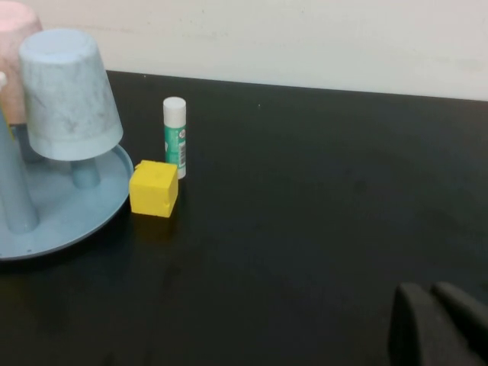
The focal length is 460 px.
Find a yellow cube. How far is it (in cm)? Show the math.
Location: (153, 186)
Edge pixels: (150, 214), (157, 163)
Size in the image = √((157 − 150)² + (214 − 163)²) = 51 px
True size ≈ 4.0 cm
Distance = focal length × true size / size in the image = 460 × 4.0 / 51 = 36.1 cm
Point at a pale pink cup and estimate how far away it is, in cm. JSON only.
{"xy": [19, 20], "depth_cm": 31.0}
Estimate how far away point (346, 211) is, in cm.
37.3
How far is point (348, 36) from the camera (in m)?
0.49
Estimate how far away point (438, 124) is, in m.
0.48
